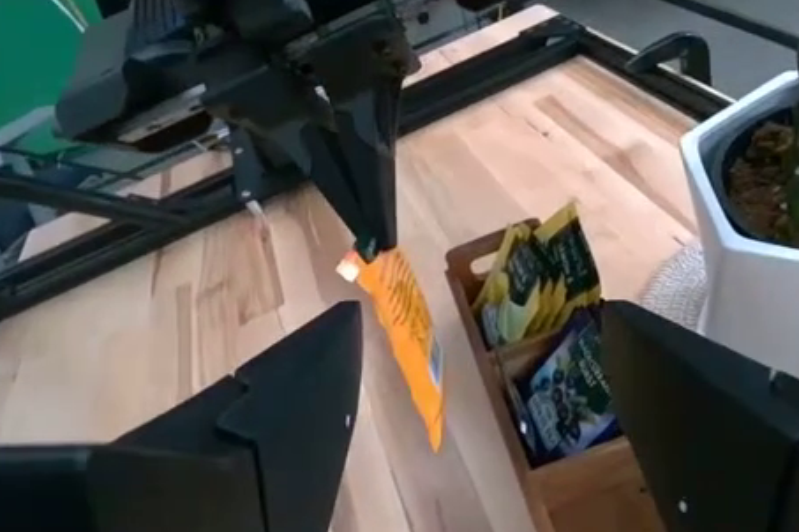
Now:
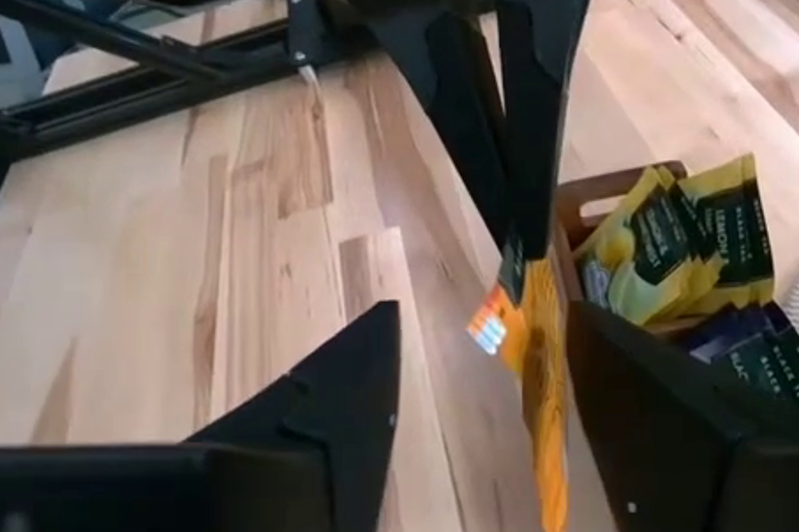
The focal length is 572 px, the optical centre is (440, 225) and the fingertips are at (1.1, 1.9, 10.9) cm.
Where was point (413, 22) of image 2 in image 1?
[292, 130]
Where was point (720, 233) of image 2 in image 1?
[563, 260]
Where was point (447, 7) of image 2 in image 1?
[308, 120]
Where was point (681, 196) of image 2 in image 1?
[536, 241]
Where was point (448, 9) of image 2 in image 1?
[309, 120]
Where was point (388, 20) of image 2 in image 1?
[278, 130]
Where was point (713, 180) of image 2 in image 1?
[554, 224]
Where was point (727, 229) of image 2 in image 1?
[567, 256]
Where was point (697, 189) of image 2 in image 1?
[546, 233]
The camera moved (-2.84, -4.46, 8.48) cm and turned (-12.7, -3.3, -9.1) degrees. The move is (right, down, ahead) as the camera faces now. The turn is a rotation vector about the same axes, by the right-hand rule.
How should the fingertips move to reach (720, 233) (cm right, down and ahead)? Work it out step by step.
Same point in image 1: (563, 260)
Lens distortion: small
With the camera's turn undone = (563, 260) rotated by (12.7, 3.3, 9.1) degrees = (602, 155)
Parallax in x = 602 − 720 = -118 px
Pixels from centre = 602 − 440 = 162 px
Depth = (focal length × move right − pixels from centre × move ahead) / parallax = (572 × (-2.84) − 162 × 8.48) / (-118) = (-1624.48 − 1373.76) / (-118) = -2998.24 / (-118) = 25.4 cm
Right of the camera = (x − centre x) × depth / focal length = (720 − 440) × 25.4 / 572 = 12.4 cm
Down from the camera = (y − centre y) × depth / focal length = (233 − 225) × 25.4 / 572 = 0.4 cm
From the fingertips = (right, down, depth) − fingertips = (12.4, 0.4, 25.4) − (1.1, 1.9, 10.9) = (11.3, -1.5, 14.5) cm
Between the fingers? no
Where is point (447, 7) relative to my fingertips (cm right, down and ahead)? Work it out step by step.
Same point in image 1: (308, 120)
Lens distortion: small
With the camera's turn undone = (308, 120) rotated by (12.7, 3.3, 9.1) degrees = (364, -35)
Parallax in x = 364 − 447 = -83 px
Pixels from centre = 364 − 440 = -76 px
Depth = (focal length × move right − pixels from centre × move ahead) / parallax = (572 × (-2.84) − (-76) × 8.48) / (-83) = (-1624.48 − (-644.48)) / (-83) = -980 / (-83) = 11.8 cm
Right of the camera = (x − centre x) × depth / focal length = (447 − 440) × 11.8 / 572 = 0.1 cm
Down from the camera = (y − centre y) × depth / focal length = (7 − 225) × 11.8 / 572 = -4.5 cm
From the fingertips = (right, down, depth) − fingertips = (0.1, -4.5, 11.8) − (1.1, 1.9, 10.9) = (-1.0, -6.4, 0.9) cm
Between the fingers? no
